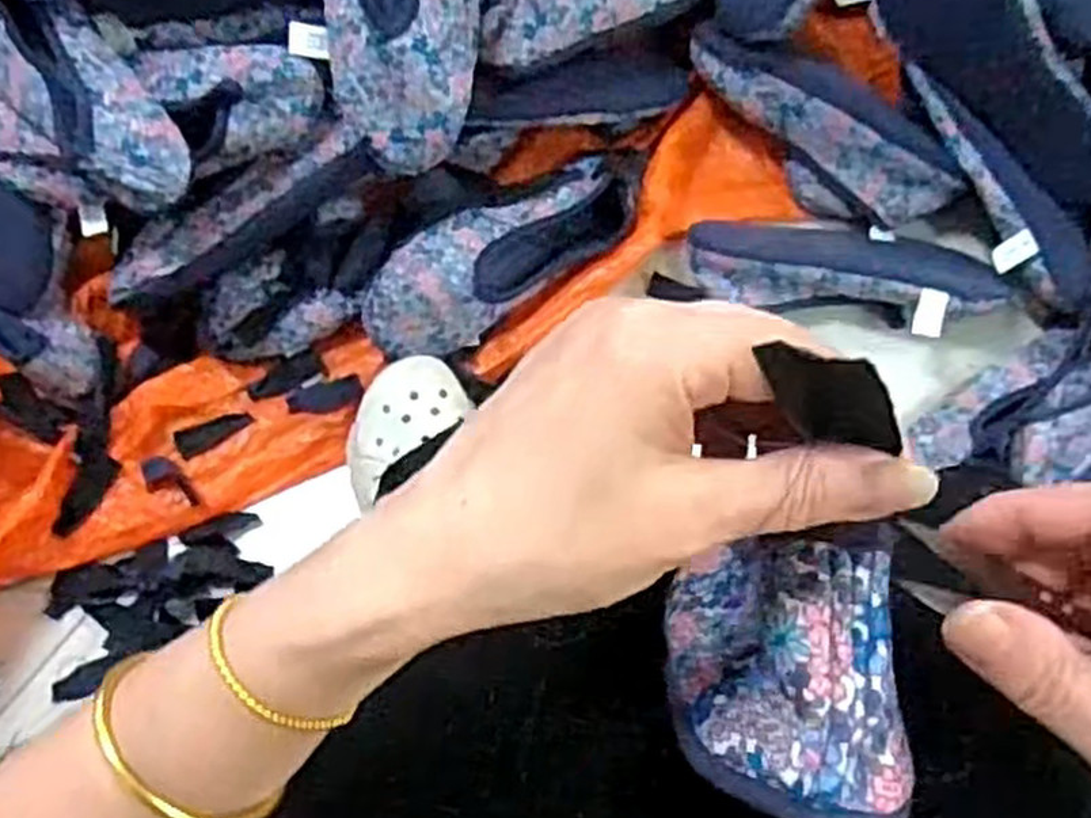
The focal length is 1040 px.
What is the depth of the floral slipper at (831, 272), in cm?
87.4
